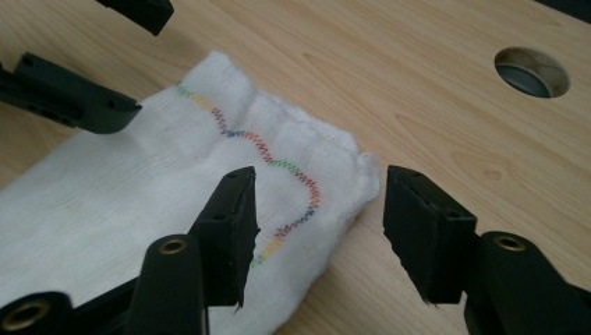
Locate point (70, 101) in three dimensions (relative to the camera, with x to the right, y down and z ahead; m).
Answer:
(-0.085, -0.025, 0.114)

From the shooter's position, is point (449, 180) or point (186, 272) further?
point (449, 180)

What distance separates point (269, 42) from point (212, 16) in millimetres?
52

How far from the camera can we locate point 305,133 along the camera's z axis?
0.154 m

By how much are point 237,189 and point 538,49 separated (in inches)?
10.18

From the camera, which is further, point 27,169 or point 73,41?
point 73,41

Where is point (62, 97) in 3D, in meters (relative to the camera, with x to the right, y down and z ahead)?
(-0.087, -0.026, 0.112)

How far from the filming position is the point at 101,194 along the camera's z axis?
5.73 inches

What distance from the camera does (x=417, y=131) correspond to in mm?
181

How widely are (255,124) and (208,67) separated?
0.130 feet

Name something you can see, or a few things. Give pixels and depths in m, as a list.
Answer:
- cloth (140,189): 0.131 m

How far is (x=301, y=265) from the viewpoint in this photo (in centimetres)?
10.5

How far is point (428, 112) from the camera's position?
7.41 inches

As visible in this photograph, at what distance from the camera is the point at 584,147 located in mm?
180

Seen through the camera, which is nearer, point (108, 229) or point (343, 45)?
point (108, 229)

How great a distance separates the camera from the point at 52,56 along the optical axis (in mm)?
199

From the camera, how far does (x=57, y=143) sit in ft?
0.548

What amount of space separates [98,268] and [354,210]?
4.07 inches
